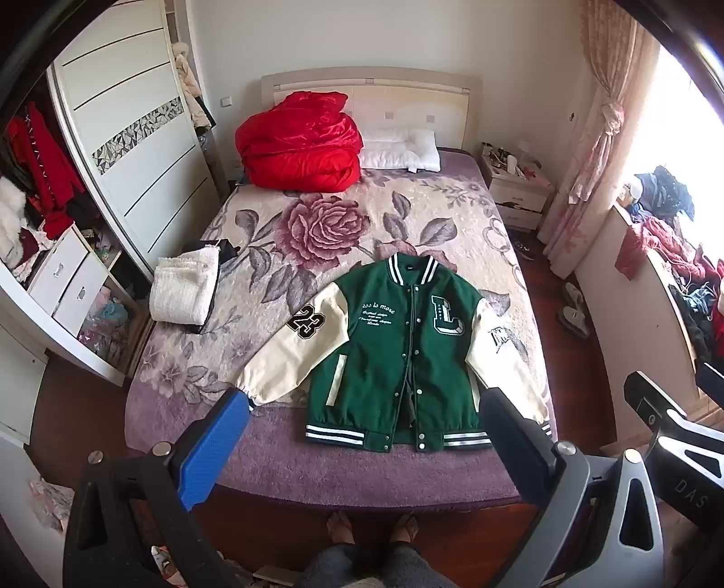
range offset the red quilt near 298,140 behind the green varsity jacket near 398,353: 30.8 cm
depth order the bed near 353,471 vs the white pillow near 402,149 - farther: The white pillow
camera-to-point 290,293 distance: 95.6 cm
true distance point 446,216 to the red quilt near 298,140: 78.3 cm
